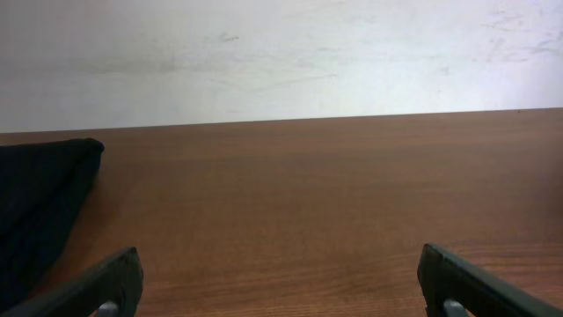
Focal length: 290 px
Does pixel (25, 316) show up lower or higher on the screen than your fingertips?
lower
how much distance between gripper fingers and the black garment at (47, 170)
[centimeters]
approx. 35.5 cm
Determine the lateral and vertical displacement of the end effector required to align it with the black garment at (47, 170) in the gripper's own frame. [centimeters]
27.0 cm left, 8.3 cm down
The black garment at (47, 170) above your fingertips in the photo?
yes
